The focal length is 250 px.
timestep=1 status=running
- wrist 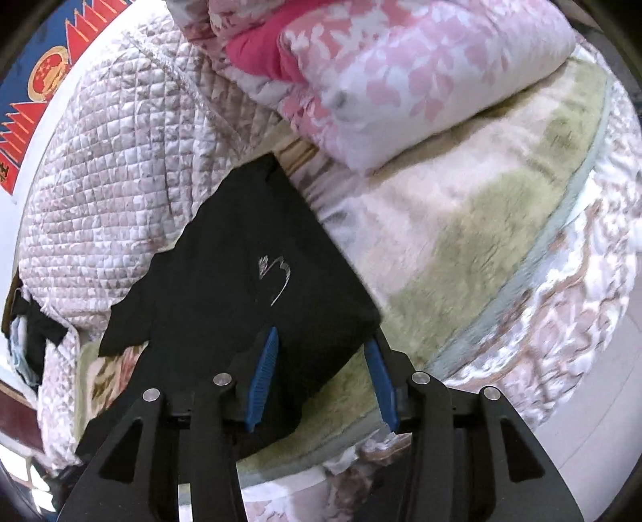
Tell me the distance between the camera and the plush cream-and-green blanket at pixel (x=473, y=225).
123 mm

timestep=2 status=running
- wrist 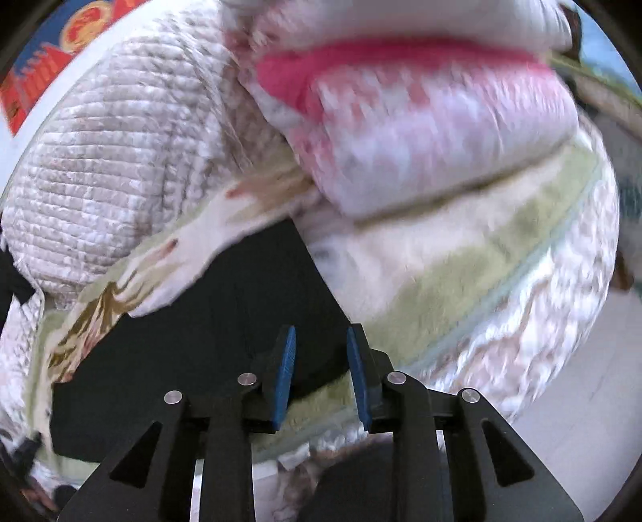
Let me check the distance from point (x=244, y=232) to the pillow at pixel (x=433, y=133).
244 mm

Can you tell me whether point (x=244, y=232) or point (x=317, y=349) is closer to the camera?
Point (x=317, y=349)

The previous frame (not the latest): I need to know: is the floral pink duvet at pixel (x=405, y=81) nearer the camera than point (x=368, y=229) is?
Yep

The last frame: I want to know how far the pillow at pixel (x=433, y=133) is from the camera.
157 mm

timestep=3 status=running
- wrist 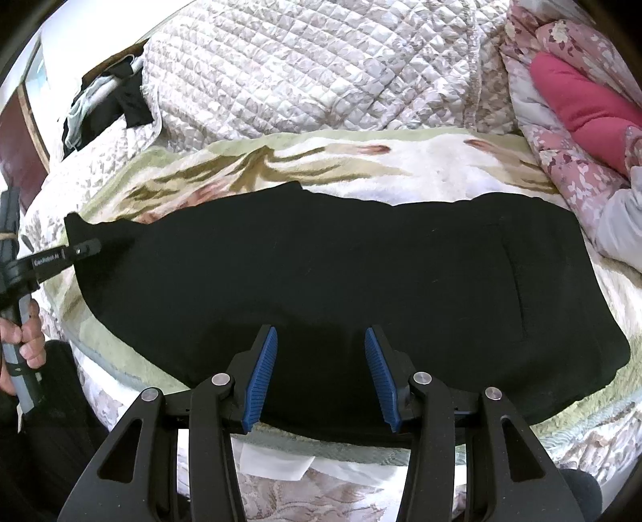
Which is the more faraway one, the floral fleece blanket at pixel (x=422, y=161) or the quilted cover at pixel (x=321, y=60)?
The quilted cover

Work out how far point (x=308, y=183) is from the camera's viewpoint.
293 mm

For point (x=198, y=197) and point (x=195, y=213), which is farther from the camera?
Point (x=198, y=197)

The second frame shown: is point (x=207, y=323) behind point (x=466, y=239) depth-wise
Yep

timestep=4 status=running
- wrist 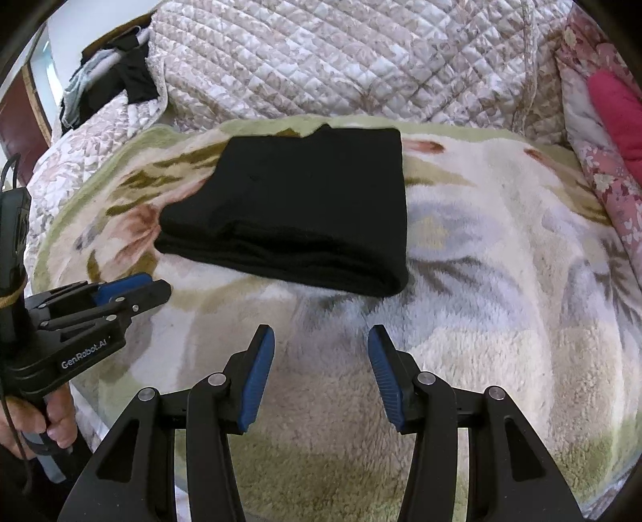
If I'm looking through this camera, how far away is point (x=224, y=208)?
166 mm

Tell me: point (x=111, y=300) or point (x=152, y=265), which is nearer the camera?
Point (x=111, y=300)

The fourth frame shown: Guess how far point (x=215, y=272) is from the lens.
175 mm

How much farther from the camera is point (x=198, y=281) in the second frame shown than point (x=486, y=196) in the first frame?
132 mm

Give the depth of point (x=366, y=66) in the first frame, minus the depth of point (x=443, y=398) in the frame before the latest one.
46 mm

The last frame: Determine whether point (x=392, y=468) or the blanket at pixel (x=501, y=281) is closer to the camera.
Point (x=392, y=468)

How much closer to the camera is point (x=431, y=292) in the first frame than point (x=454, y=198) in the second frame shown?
94 mm

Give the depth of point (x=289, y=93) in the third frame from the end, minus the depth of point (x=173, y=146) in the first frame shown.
-115 mm

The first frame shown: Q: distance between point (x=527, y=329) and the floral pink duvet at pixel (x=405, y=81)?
166 mm

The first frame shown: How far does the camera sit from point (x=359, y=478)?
123 mm

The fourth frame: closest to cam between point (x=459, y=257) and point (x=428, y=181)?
Point (x=459, y=257)

